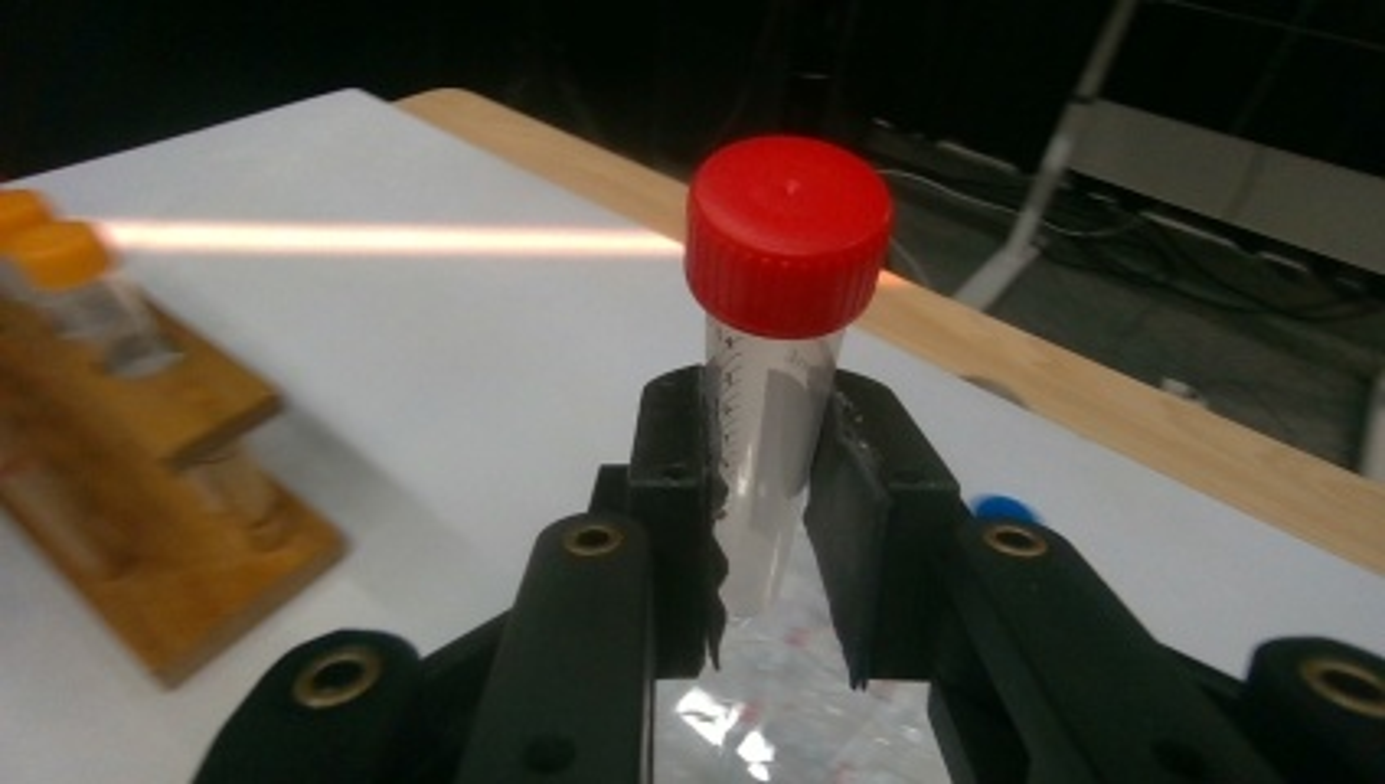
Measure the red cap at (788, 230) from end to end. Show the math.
Physical span ≈ 1.8 cm
Endpoints: (788, 138), (788, 338)
Span in pixels = 338 - 138 = 200 px
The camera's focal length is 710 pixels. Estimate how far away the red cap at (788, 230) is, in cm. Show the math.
Distance from the camera = focal length · physical span / span in pixels = 710 · 1.8 / 200 = 6.4 cm
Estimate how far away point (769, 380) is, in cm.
7.3
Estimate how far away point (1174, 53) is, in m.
1.60
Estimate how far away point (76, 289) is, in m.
0.19
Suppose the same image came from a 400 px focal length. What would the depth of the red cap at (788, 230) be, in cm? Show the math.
Distance from the camera = focal length · physical span / span in pixels = 400 · 1.8 / 200 = 3.6 cm
